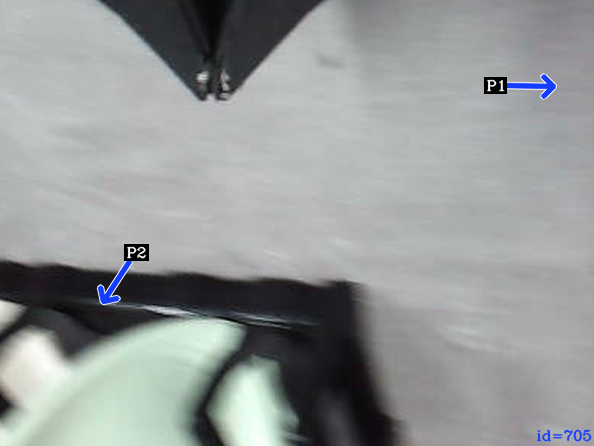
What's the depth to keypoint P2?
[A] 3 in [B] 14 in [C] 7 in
[B]
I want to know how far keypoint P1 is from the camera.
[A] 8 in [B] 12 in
[A]
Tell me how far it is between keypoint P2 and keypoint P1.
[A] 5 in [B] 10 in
[B]
